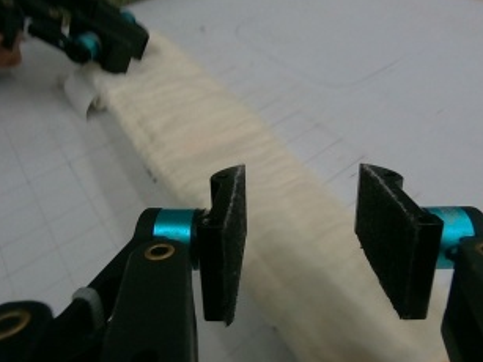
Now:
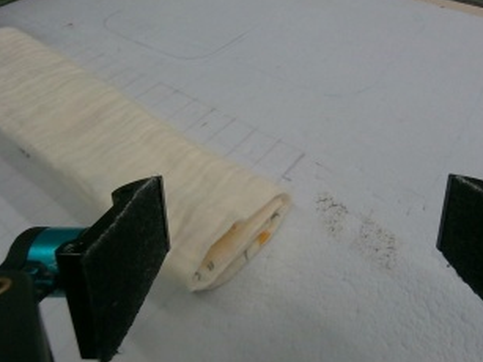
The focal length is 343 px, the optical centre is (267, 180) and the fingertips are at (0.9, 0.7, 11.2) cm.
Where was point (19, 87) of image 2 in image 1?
[155, 91]
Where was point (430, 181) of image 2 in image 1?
out of view
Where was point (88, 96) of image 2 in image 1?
[229, 122]
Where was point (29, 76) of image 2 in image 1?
[166, 81]
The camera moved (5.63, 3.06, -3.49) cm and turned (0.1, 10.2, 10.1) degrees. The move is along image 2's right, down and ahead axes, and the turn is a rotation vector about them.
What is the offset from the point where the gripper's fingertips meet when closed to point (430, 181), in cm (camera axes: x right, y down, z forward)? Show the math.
Match in image 1: out of view, so can't triangulate
Estimated depth ≈ 20.0 cm
Right of the camera = (x - centre x) * depth / focal length = (430 - 267) * 20.0 / 343 = 9.5 cm
Down from the camera = (y - centre y) * depth / focal length = (181 - 180) * 20.0 / 343 = 0.1 cm
From the fingertips = (right, down, depth) - fingertips = (9.5, 0.1, 20.0) - (0.9, 0.7, 11.2) = (8.6, -0.6, 8.8) cm
Is that point where the fingertips would close? no
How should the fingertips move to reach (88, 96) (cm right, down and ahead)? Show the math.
Match in image 1: (229, 122)
Lens distortion: small
Without the rotation = (229, 122) rotated by (-0.1, -10.2, -10.1) degrees = (155, 134)
Disparity in x = 155 - 88 = 67 px
Pixels from centre = 155 - 267 = -112 px
Depth = (focal length * move right - pixels from centre * move ahead) / disparity = (343 * 5.63 - (-112) * (-3.49)) / 67 = (1931.09 - 390.88) / 67 = 1540.21 / 67 = 23.0 cm
Right of the camera = (x - centre x) * depth / focal length = (88 - 267) * 23.0 / 343 = -12.0 cm
Down from the camera = (y - centre y) * depth / focal length = (96 - 180) * 23.0 / 343 = -5.6 cm
From the fingertips = (right, down, depth) - fingertips = (-12.0, -5.6, 23.0) - (0.9, 0.7, 11.2) = (-12.9, -6.3, 11.8) cm
Is that point where the fingertips would close? no
